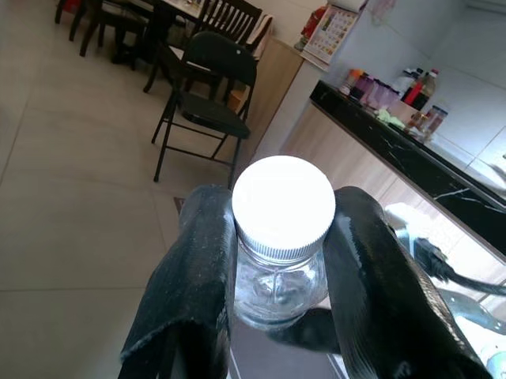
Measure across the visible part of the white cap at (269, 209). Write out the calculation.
True size: about 2.6 cm
Endpoints: (233, 209), (334, 209)
Apparent size = 334 - 233 = 101 px
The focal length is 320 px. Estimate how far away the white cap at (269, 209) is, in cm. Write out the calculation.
Distance = focal length * true size / apparent size = 320 * 2.6 / 101 = 8.2 cm
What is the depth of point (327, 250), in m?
0.086
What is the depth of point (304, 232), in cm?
8.1
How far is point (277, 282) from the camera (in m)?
0.101
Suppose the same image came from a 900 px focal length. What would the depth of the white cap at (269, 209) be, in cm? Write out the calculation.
Distance = focal length * true size / apparent size = 900 * 2.6 / 101 = 23.2 cm
